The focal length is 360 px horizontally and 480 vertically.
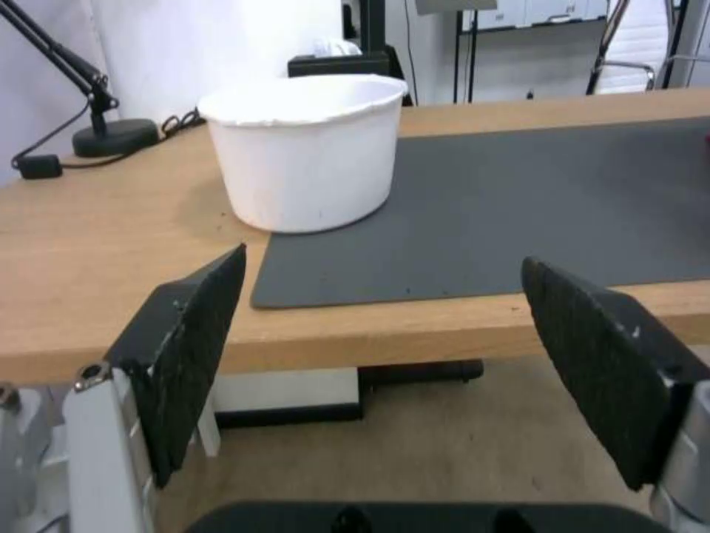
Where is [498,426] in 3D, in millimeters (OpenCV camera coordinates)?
(472, 387, 1181)

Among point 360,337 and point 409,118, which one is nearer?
point 360,337

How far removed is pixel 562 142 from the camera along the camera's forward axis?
1.863ft

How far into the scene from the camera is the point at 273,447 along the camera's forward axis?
3.853 ft

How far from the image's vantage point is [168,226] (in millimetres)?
413

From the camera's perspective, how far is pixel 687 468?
0.07 metres

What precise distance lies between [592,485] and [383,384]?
2.202 ft

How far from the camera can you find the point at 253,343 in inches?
10.80

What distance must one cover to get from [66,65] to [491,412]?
1310 millimetres

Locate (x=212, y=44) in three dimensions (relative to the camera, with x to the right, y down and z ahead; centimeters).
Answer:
(-32.4, -38.3, 81.3)

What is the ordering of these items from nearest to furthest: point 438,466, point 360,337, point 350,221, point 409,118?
point 360,337 < point 350,221 < point 409,118 < point 438,466

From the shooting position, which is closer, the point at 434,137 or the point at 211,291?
the point at 211,291

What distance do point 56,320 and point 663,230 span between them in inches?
21.88

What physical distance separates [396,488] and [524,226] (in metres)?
0.85

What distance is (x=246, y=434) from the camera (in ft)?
3.99

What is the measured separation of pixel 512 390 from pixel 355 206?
3.728 feet

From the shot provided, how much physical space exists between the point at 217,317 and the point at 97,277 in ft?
1.02

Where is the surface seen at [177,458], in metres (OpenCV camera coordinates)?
(-0.044, 0.035, 0.089)

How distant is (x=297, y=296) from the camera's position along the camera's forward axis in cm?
30.1

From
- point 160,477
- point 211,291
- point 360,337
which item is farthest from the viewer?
point 360,337

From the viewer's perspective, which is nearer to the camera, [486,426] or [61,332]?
[61,332]

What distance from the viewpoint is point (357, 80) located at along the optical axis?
0.48 metres

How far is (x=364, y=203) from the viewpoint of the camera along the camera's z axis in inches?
15.10
